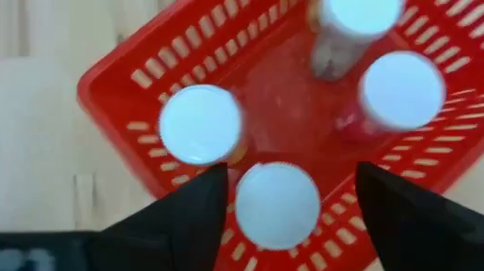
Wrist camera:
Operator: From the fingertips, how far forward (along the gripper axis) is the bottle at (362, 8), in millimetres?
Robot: 17 mm
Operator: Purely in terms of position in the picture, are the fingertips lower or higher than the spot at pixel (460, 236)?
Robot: higher
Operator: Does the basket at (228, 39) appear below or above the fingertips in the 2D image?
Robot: above
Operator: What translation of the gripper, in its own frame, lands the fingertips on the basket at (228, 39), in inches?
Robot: left 1.2 in / up 1.7 in / forward 2.3 in
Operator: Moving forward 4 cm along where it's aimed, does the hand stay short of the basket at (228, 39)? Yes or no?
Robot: yes
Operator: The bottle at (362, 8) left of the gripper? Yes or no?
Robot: no
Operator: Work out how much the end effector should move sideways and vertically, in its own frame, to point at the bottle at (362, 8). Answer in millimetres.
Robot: right 23 mm / up 57 mm
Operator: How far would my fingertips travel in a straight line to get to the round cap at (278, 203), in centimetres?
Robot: 1.4 cm
